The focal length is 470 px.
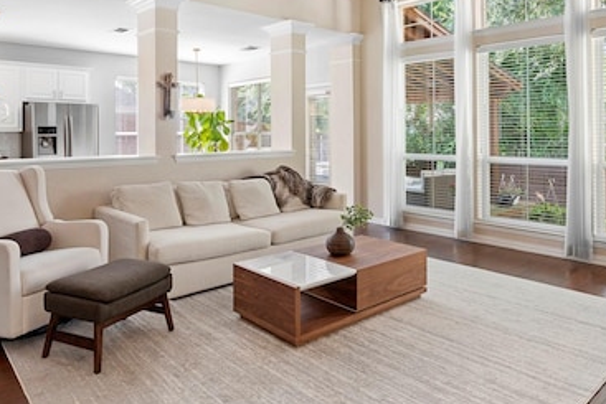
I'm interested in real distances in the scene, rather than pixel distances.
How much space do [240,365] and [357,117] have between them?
4612mm

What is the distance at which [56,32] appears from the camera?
20.1 ft

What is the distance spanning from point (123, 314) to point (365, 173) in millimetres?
4554

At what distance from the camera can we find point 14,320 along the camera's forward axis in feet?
9.40

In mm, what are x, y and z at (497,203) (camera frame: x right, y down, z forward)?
(2240, -3, 5420)

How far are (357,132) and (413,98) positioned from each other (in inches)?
39.2

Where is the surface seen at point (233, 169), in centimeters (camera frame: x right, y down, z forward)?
(-77, -39, 529)

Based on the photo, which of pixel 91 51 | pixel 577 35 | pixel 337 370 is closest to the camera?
pixel 337 370

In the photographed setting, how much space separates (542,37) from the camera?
475 cm

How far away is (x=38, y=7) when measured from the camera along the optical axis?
4.91 metres

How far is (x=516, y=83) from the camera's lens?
5037 millimetres

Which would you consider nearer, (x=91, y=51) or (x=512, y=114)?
(x=512, y=114)

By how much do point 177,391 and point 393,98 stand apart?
15.3ft

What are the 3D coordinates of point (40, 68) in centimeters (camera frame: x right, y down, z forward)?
(-396, -204, 698)

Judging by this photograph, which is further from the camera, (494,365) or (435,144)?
(435,144)

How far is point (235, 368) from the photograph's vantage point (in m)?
2.69

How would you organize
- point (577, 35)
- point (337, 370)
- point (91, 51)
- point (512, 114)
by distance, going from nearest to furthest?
point (337, 370)
point (577, 35)
point (512, 114)
point (91, 51)

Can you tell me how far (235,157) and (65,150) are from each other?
3.45 meters

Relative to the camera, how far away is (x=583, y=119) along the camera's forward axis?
14.6ft

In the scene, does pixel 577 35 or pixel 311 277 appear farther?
pixel 577 35

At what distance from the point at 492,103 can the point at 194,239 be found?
12.1ft

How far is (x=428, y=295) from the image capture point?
3746 millimetres

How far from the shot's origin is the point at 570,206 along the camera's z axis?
4602 millimetres
